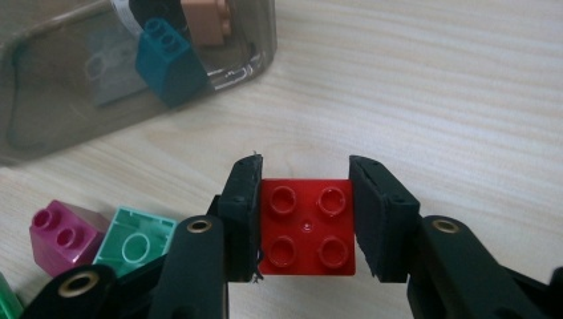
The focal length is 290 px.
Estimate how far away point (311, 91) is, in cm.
17.7
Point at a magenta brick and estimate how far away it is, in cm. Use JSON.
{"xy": [63, 235], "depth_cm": 12.5}
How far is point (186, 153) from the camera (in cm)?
17.0
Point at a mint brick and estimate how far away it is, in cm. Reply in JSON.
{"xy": [136, 246], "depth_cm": 13.3}
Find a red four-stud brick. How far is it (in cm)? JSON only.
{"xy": [306, 226], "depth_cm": 9.1}
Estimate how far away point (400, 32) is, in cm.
18.6
